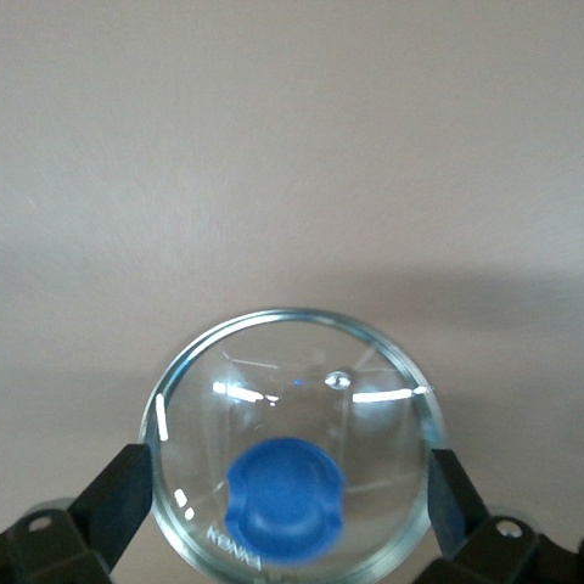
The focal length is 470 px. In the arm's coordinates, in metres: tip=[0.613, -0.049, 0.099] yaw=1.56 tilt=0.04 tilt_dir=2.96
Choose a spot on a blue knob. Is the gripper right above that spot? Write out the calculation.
Blue knob: pixel (287, 499)
Going straight down, the gripper lands at: (301, 399)
Gap right in the picture ≈ -0.005 m
Gap up in the picture ≈ -0.032 m
Picture right, in the arm's axes = (cos(yaw), sin(yaw)) = (cos(1.56), sin(1.56)) = (0.011, 1.000)
Picture up, in the arm's axes = (-sin(yaw), cos(yaw)) = (-1.000, 0.011)
Move = gap right * picture right + gap up * picture up = -0.005 * (0.011, 1.000) + (-0.032) * (-1.000, 0.011) = (0.032, -0.005) m
New position = tip + move = (0.613, -0.049) + (0.032, -0.005) = (0.645, -0.054) m
Length of the move = sqrt(0.032^2 + (-0.005)^2) = 0.032 m
Lined up (within 0.02 m)? 0.032 >= 0.02, so no
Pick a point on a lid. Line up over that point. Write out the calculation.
Lid: pixel (292, 364)
Going straight down, the gripper lands at: (301, 399)
Gap right in the picture ≈ -0.004 m
Gap up in the picture ≈ 0.020 m
Picture right, in the arm's axes = (cos(yaw), sin(yaw)) = (cos(1.56), sin(1.56)) = (0.011, 1.000)
Picture up, in the arm's axes = (-sin(yaw), cos(yaw)) = (-1.000, 0.011)
Move = gap right * picture right + gap up * picture up = -0.004 * (0.011, 1.000) + 0.020 * (-1.000, 0.011) = (-0.020, -0.004) m
New position = tip + move = (0.613, -0.049) + (-0.020, -0.004) = (0.593, -0.053) m
Length of the move = sqrt((-0.020)^2 + (-0.004)^2) = 0.02040 m
Lined up to begin with (within 0.02 m)? 0.02040 >= 0.02, so no
